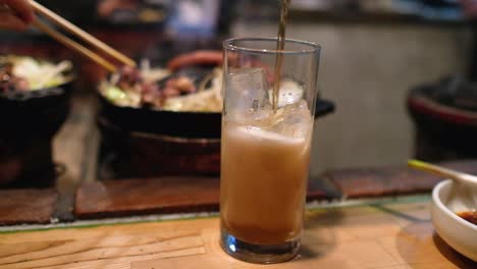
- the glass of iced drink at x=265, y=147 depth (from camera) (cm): 43
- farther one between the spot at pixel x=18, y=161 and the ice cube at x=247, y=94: spot at pixel x=18, y=161
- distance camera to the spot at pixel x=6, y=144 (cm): 55
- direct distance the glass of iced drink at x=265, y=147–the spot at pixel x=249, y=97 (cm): 3
